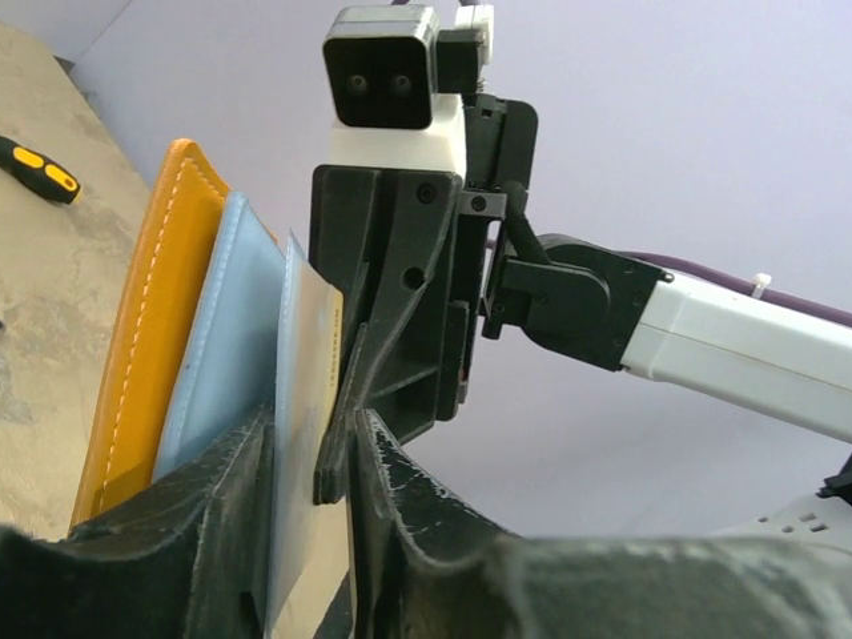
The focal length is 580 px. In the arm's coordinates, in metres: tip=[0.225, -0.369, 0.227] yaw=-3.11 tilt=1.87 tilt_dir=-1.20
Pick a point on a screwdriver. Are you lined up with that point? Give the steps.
Screwdriver: pixel (29, 165)
Where the gripper would land if it went straight down: (303, 424)
Offset right in the picture ≈ -0.184 m
Offset up in the picture ≈ 0.363 m
Picture right, in the arm's axes = (cos(yaw), sin(yaw)) = (cos(-3.11), sin(-3.11)) = (-1.000, -0.032)
Picture up, in the arm's axes = (-sin(yaw), cos(yaw)) = (0.032, -1.000)
Move = offset right × picture right + offset up × picture up = -0.184 × (-1.000, -0.032) + 0.363 × (0.032, -1.000) = (0.196, -0.357) m
Goal = tip + move = (0.225, -0.369) + (0.196, -0.357) = (0.421, -0.726) m
Length of the move = √(0.196² + (-0.357)²) = 0.407 m
Lined up (within 0.02 m)? 0.407 ≥ 0.02, so no
